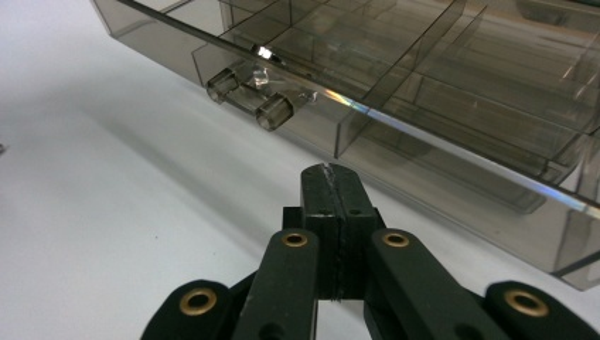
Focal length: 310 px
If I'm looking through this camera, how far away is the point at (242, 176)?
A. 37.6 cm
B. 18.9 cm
B.
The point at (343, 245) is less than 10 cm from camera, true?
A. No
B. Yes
B.
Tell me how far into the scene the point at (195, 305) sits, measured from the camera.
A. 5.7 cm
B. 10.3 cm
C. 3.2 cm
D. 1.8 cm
A.
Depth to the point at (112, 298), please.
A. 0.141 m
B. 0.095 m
A.
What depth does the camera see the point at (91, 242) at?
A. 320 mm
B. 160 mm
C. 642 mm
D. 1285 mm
B.
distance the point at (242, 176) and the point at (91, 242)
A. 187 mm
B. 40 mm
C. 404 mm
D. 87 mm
D.
